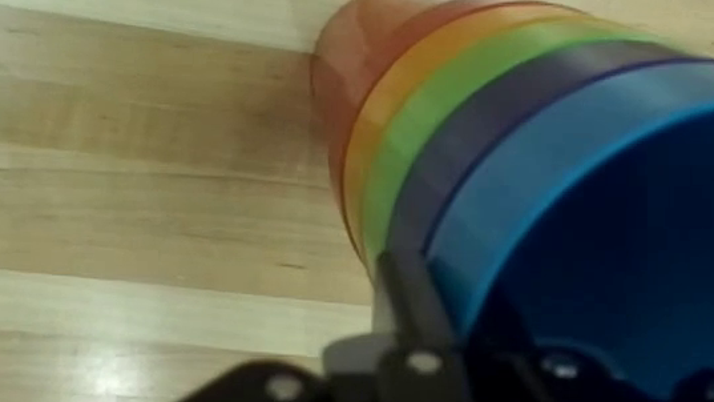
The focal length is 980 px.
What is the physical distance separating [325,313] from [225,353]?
4.7 cm

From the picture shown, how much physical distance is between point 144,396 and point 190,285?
0.055 metres

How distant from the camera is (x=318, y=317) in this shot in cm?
42.6

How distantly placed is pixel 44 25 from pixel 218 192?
0.312 feet

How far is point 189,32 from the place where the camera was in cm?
37.5

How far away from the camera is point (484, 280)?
15.1 centimetres

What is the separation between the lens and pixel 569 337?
9.91 inches

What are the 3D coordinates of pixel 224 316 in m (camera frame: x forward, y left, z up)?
(0.414, 0.057, -0.049)

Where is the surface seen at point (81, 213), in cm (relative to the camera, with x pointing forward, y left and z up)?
(38.4, 11.1, -0.5)

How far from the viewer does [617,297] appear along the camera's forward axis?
256mm

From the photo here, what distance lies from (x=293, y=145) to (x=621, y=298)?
0.179 m

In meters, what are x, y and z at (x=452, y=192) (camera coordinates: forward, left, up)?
(0.179, -0.017, 0.002)

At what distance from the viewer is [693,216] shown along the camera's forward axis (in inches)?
9.56

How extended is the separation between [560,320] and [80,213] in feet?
0.682

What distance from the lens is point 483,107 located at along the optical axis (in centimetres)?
19.3

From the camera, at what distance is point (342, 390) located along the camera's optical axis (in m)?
0.130

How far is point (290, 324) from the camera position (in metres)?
0.424

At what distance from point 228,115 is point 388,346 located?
0.259 metres
